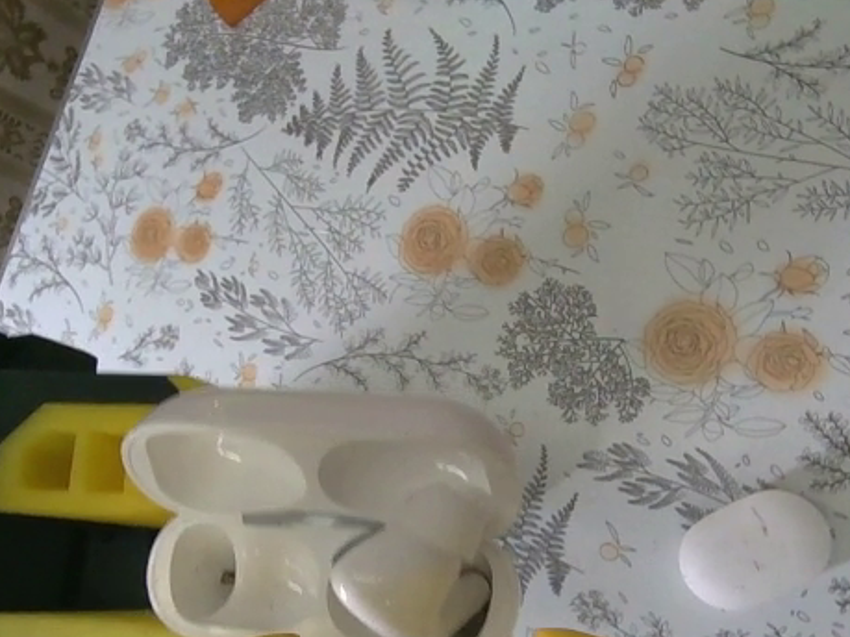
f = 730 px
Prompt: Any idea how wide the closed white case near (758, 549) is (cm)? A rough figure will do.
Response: 4

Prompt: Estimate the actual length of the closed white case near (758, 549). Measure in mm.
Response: 61

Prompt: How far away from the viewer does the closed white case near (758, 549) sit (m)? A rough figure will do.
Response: 0.29

